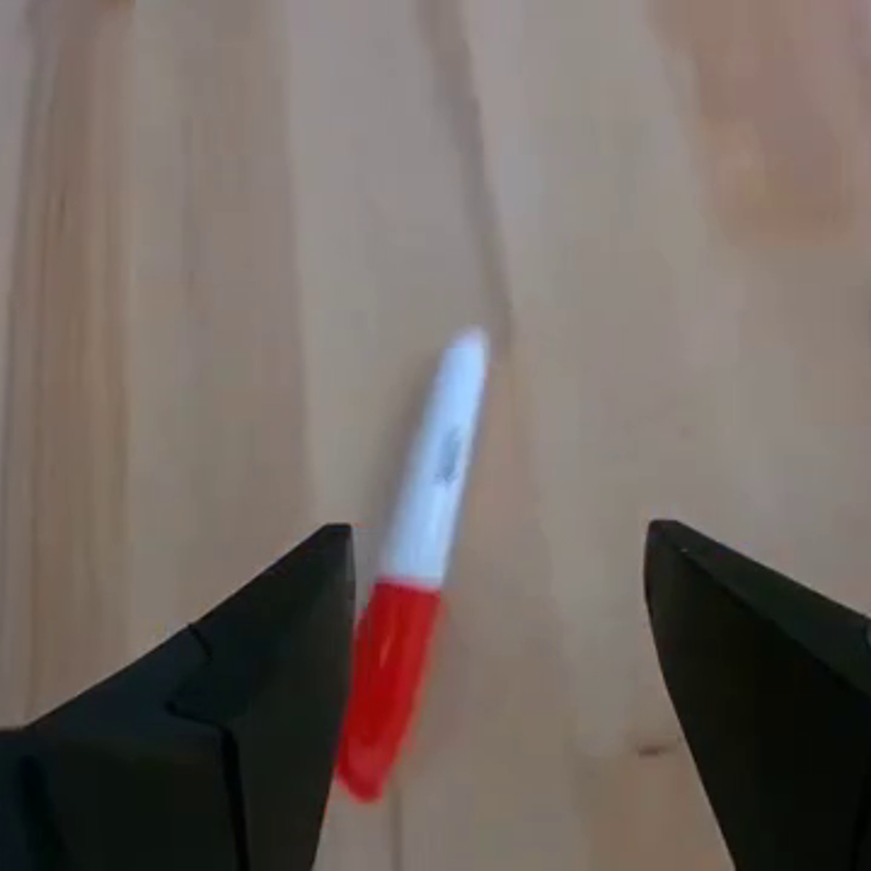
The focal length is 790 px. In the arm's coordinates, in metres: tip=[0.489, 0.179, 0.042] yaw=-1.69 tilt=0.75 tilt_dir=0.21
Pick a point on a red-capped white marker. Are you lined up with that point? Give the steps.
Red-capped white marker: at (414, 557)
Spot straight below the gripper: (558, 603)
Gap right in the picture ≈ -0.026 m
Gap up in the picture ≈ 0.009 m
Picture right, in the arm's axes = (cos(yaw), sin(yaw)) = (cos(-1.69), sin(-1.69)) = (-0.119, -0.993)
Picture up, in the arm's axes = (-sin(yaw), cos(yaw)) = (0.993, -0.119)
Move = gap right * picture right + gap up * picture up = -0.026 * (-0.119, -0.993) + 0.009 * (0.993, -0.119) = (0.012, 0.025) m
New position = tip + move = (0.489, 0.179) + (0.012, 0.025) = (0.501, 0.204) m
Length of the move = sqrt(0.012^2 + 0.025^2) = 0.028 m
Lined up (within 0.02 m)? 0.028 >= 0.02, so no
